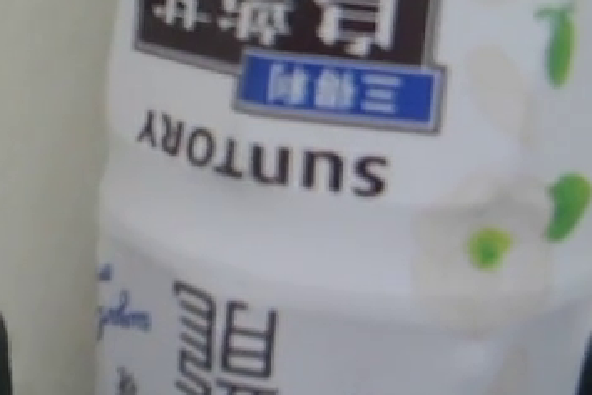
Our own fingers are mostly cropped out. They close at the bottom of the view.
If the end effector should aim straight at the bottle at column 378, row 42, what in-plane move is needed? No need to be exact. Answer: It needs 8 mm right and 55 mm up.
